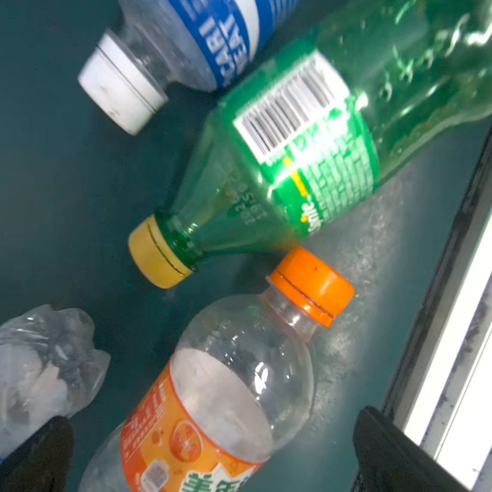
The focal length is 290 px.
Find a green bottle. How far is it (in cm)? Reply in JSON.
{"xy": [411, 63], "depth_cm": 8.7}
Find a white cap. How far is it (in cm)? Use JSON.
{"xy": [120, 86], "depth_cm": 11.5}
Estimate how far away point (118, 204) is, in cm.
17.0
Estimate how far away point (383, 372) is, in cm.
15.1
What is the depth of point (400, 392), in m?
0.151
